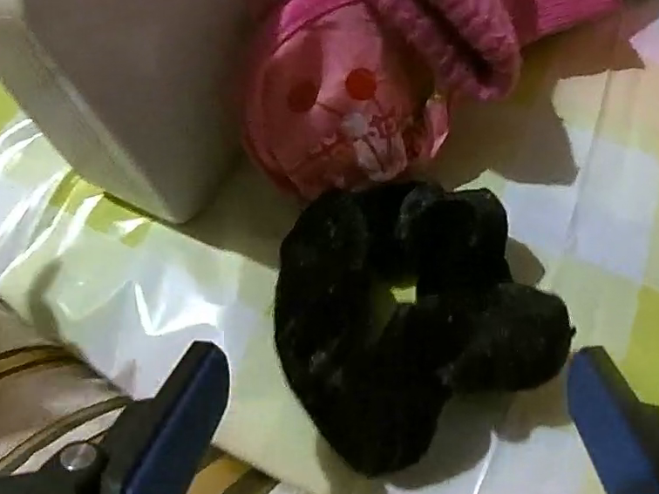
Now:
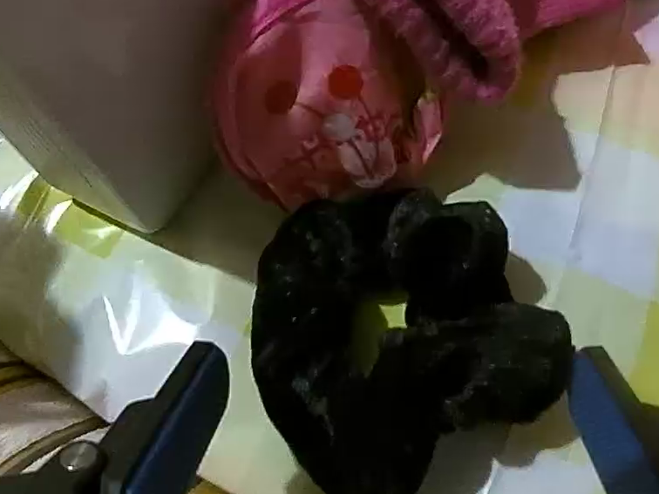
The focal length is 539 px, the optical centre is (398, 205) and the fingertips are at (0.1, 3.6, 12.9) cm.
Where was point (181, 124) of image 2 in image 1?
[211, 122]
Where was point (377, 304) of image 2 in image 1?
[388, 286]
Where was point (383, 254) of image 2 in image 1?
[395, 238]
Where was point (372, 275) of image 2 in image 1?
[385, 257]
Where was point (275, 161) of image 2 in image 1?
[296, 155]
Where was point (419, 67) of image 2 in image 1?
[428, 70]
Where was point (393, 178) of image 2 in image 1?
[404, 171]
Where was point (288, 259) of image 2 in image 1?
[309, 243]
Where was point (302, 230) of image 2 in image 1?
[321, 217]
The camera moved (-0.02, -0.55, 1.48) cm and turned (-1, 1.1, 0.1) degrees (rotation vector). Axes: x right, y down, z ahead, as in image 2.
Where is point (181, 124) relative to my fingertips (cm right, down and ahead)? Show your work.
Same point in image 1: (211, 122)
Lens distortion: too large to triangulate
Depth by eye: about 14.5 cm
Right of the camera: about -6.2 cm
Down from the camera: about -2.3 cm
From the fingertips = (right, down, depth) - fingertips = (-6.2, -2.3, 14.5) - (0.1, 3.6, 12.9) = (-6.3, -5.9, 1.6) cm
Between the fingers? no
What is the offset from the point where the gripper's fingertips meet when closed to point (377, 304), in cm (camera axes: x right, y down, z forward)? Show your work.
Same point in image 1: (388, 286)
Lens distortion: small
Corrected for the turn = (388, 286) rotated by (1, -1.1, -0.1) degrees = (378, 276)
Disparity in y = 276 - 304 = -28 px
Pixels from centre = 276 - 205 = 71 px
Depth = (focal length * move down - pixels from centre * move ahead) / disparity = (539 * (-0.55) - 71 * 1.48) / (-28) = (-296.45 - 105.08) / (-28) = -401.53 / (-28) = 14.3 cm
Right of the camera = (x - centre x) * depth / focal length = (377 - 398) * 14.3 / 539 = -0.6 cm
Down from the camera = (y - centre y) * depth / focal length = (304 - 205) * 14.3 / 539 = 2.6 cm
From the fingertips = (right, down, depth) - fingertips = (-0.6, 2.6, 14.3) - (0.1, 3.6, 12.9) = (-0.7, -1.0, 1.4) cm
Between the fingers? no
